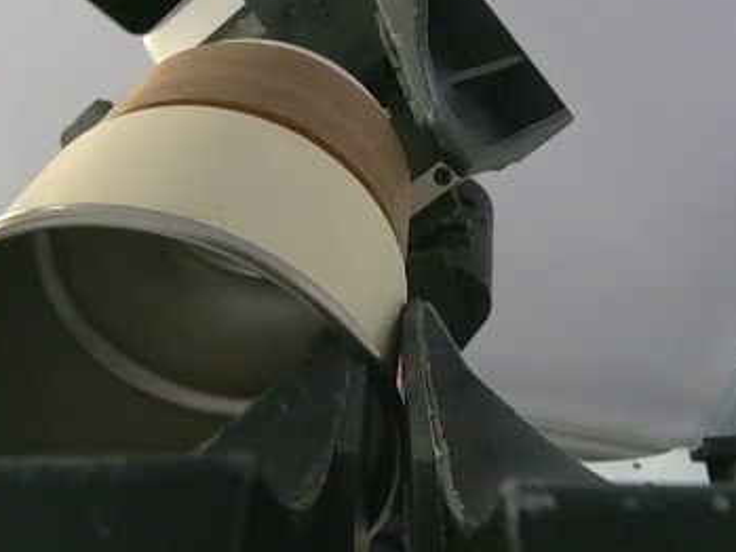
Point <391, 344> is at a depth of 12.4 cm.
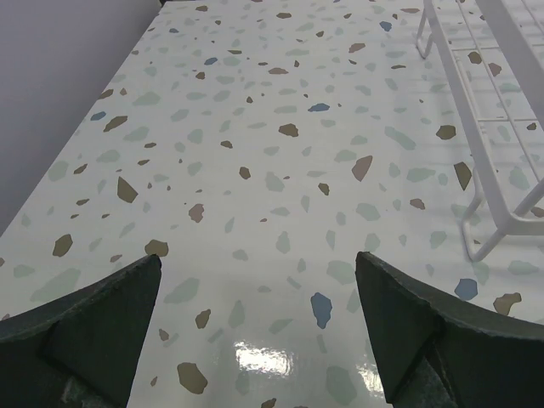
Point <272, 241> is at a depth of 23.1 cm.
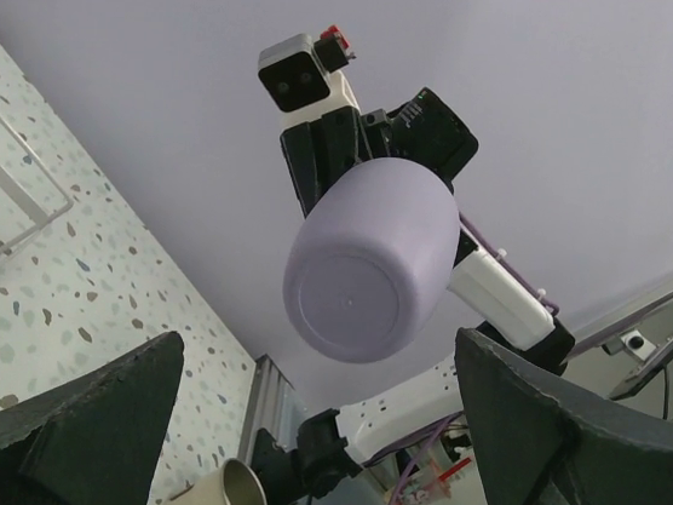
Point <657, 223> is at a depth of 84.3 cm.
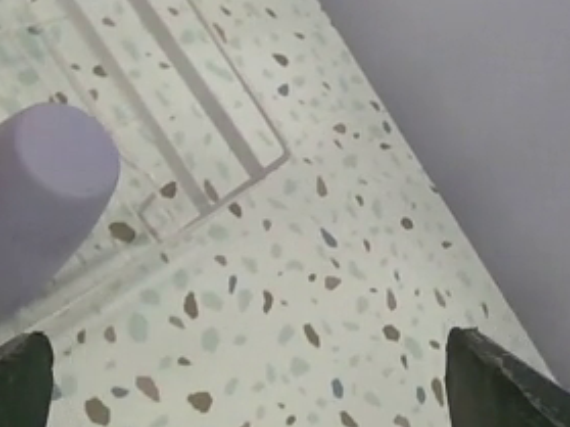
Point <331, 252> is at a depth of 69.6 cm.
